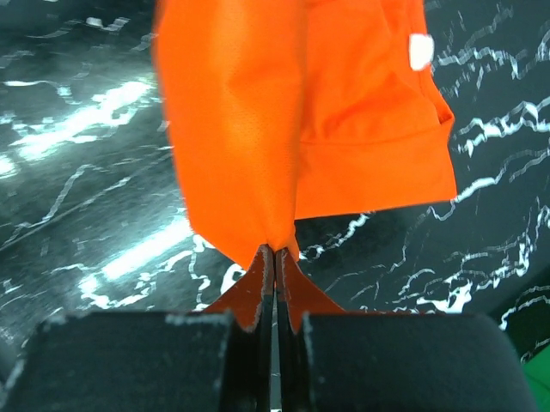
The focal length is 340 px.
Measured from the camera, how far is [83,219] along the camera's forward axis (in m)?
0.270

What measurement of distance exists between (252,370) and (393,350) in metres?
0.031

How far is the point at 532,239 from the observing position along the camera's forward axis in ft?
1.081

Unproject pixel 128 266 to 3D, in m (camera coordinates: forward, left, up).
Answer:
(0.279, 0.125, -0.047)

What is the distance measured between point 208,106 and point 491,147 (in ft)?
0.934

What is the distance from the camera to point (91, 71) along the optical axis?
10.17 inches

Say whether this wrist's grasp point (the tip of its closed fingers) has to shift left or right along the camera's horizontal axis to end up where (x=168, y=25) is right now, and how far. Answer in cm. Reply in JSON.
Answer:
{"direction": "left", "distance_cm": 4.7}

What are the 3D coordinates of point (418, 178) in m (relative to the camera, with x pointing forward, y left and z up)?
(0.293, -0.123, 0.028)

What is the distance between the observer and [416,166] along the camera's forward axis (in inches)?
11.36

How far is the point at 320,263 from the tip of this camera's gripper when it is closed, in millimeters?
160

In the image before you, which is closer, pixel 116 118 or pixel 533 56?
pixel 116 118

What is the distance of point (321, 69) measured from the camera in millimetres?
267

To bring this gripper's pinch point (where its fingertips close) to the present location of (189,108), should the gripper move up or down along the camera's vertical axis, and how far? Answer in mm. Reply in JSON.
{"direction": "up", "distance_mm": 66}

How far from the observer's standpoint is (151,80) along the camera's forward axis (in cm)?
26.5

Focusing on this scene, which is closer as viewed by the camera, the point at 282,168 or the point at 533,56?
the point at 282,168

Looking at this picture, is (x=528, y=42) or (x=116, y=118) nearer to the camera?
(x=116, y=118)

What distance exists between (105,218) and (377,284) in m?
0.244

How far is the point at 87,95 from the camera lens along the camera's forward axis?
0.852ft

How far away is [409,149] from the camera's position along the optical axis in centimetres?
28.2

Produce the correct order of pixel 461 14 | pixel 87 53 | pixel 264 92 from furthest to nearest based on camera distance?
pixel 461 14, pixel 87 53, pixel 264 92

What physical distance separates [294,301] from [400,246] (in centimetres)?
25.0

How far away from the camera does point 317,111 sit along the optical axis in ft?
0.886

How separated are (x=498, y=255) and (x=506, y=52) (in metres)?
0.190

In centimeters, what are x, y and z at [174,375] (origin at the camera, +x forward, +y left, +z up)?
(3.0, 0.9, -1.5)

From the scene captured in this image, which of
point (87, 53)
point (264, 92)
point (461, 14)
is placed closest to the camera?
point (264, 92)

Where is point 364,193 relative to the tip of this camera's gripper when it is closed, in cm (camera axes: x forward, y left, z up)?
(14.0, -7.6, 3.3)

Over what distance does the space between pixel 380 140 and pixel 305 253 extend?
4.53 inches
